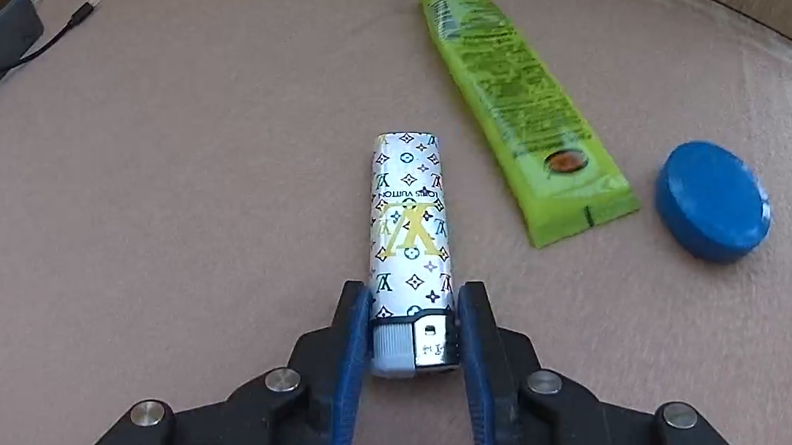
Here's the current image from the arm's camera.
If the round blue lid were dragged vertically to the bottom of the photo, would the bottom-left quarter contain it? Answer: no
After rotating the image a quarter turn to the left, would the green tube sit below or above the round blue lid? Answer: below
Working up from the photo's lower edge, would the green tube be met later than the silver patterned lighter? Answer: yes
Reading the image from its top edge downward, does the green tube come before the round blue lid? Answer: yes
